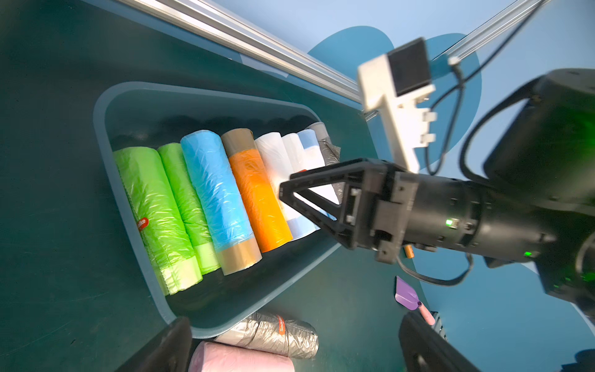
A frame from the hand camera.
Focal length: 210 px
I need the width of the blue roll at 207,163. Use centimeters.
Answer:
About 3.9 cm across.
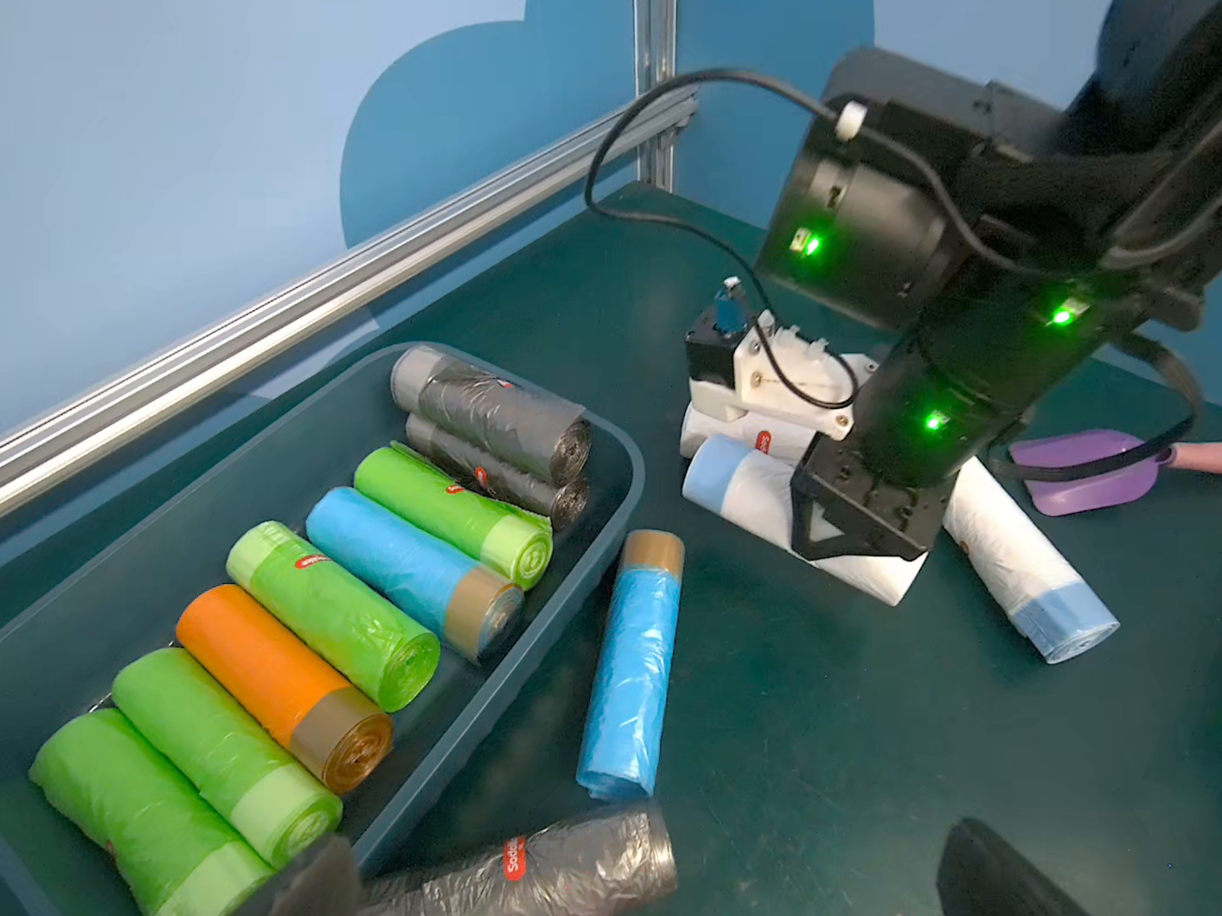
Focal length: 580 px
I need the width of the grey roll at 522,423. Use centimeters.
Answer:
About 4.5 cm across.
